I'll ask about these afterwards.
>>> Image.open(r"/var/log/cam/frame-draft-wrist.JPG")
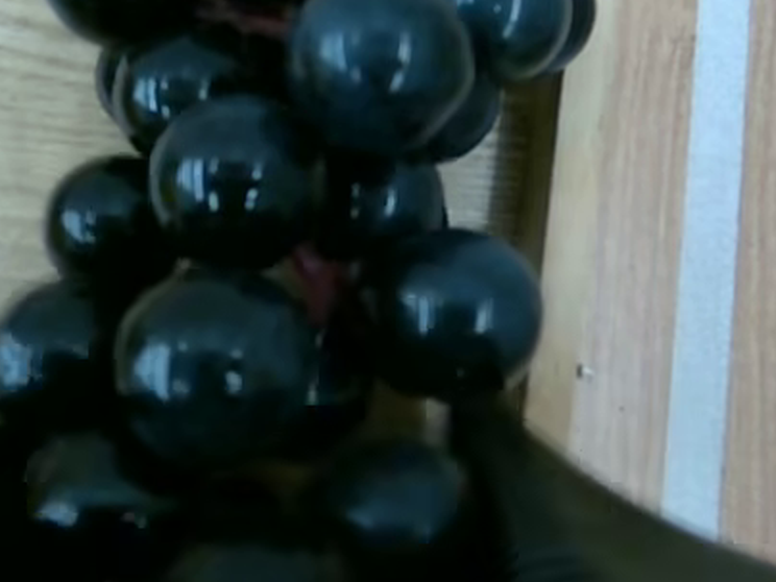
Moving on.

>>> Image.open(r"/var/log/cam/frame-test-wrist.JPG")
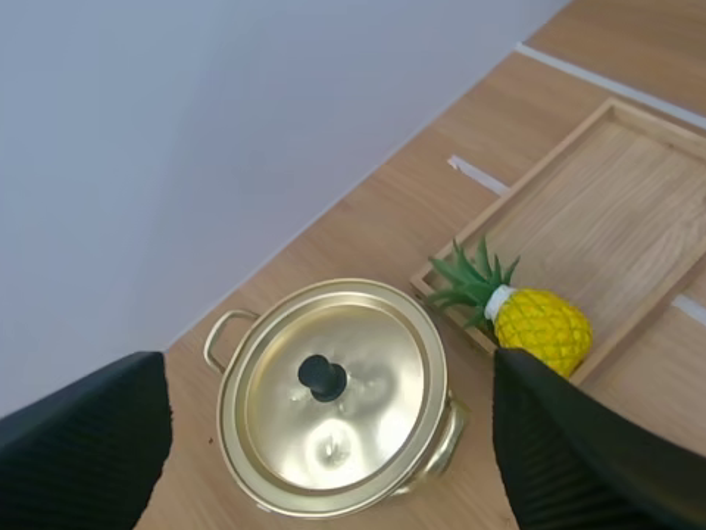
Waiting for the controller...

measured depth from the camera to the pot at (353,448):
371 mm
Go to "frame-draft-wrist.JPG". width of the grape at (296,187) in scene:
20 mm
